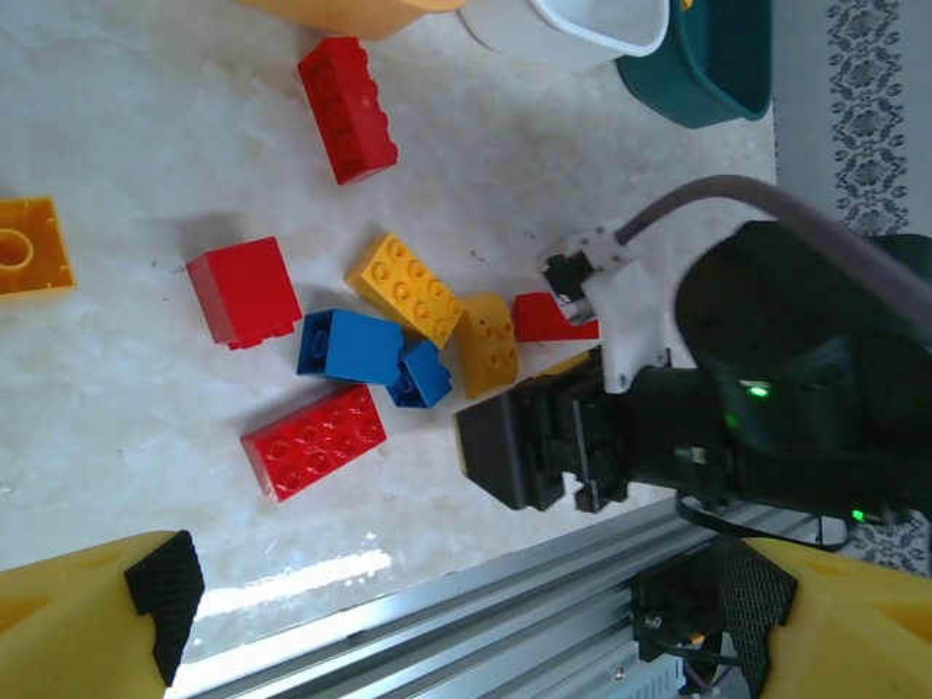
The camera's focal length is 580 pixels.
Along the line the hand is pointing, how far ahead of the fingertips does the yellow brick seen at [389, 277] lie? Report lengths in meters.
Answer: 0.217
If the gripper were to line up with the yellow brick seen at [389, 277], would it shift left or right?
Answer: left
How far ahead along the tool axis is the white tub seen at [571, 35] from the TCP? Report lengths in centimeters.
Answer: 31.6
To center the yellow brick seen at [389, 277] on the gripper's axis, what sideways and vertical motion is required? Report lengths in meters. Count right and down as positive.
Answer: [-0.037, 0.023]
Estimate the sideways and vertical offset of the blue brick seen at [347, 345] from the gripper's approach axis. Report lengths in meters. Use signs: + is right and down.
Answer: [-0.054, 0.043]
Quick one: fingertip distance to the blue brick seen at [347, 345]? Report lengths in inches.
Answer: 7.4
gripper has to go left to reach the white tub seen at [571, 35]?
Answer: Nope.
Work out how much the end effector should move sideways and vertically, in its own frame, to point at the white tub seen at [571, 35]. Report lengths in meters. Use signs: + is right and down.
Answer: [0.065, -0.094]
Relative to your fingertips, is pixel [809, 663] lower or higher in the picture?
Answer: Lower.
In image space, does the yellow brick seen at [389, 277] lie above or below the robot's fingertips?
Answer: Above.
